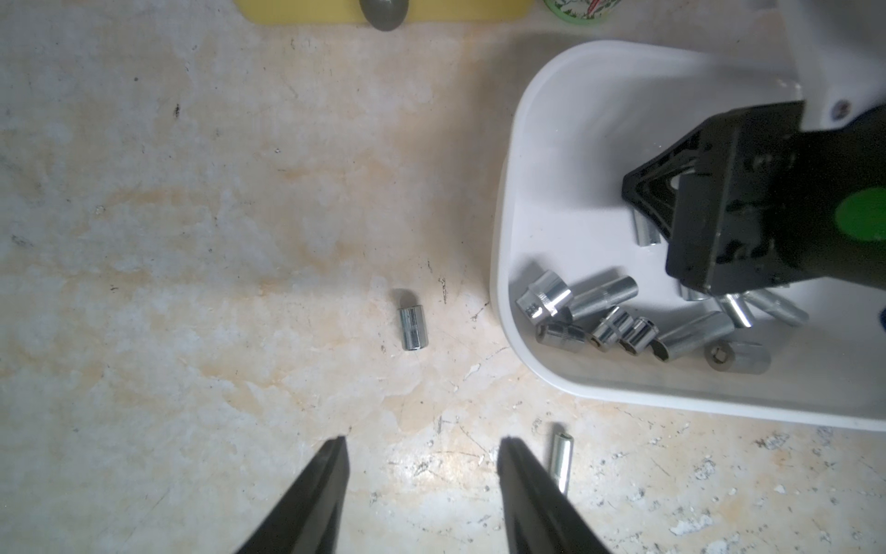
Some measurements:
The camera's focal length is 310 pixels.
**To line the gripper up with the white storage box at (616, 99) along the image's horizontal axis, should it move left or right?**
Right

**Going from the white storage box at (616, 99) to the short socket at (546, 297), what are the camera-frame left/right, up/down and forward/back distances?**
Left: 1.5 inches, down: 4.3 inches, forward: 0.4 inches

